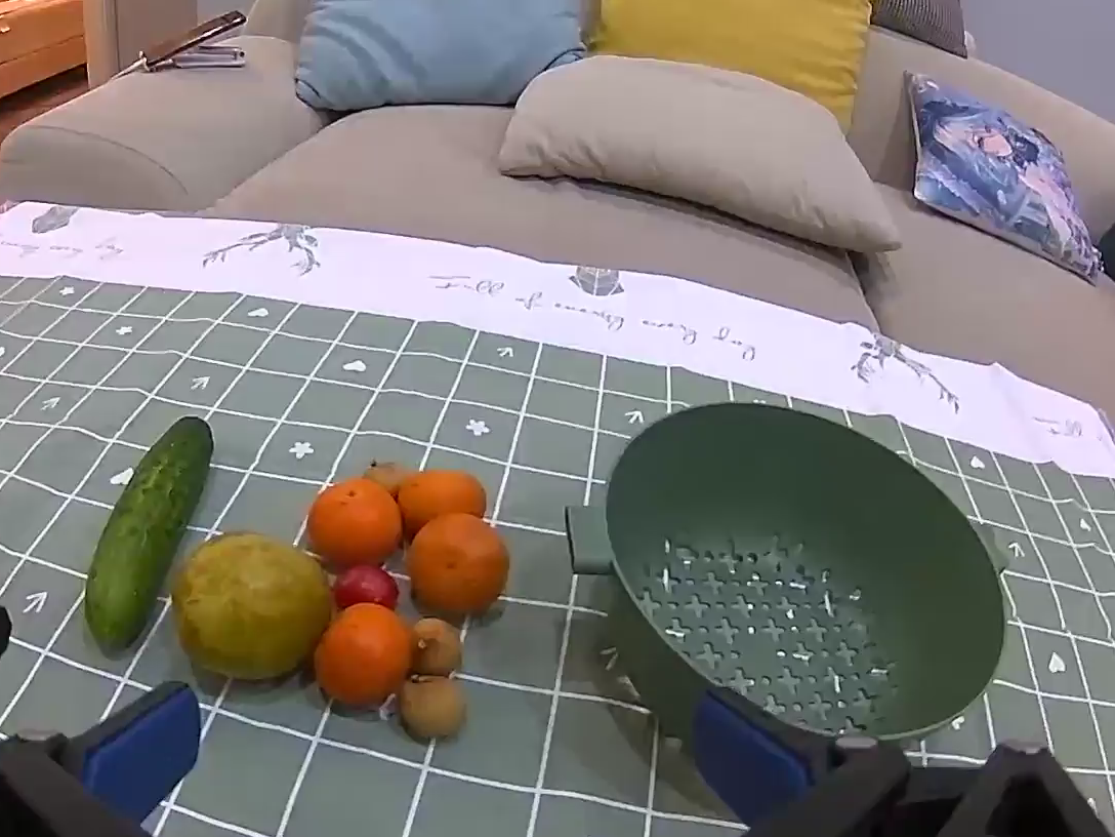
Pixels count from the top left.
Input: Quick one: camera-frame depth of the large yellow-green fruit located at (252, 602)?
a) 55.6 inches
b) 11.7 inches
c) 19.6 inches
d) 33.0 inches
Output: b
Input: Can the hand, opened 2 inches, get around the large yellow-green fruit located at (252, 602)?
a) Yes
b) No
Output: b
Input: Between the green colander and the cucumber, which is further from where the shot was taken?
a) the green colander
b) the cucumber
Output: a
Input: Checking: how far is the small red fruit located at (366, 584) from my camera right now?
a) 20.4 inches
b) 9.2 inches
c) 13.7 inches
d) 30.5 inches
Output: c
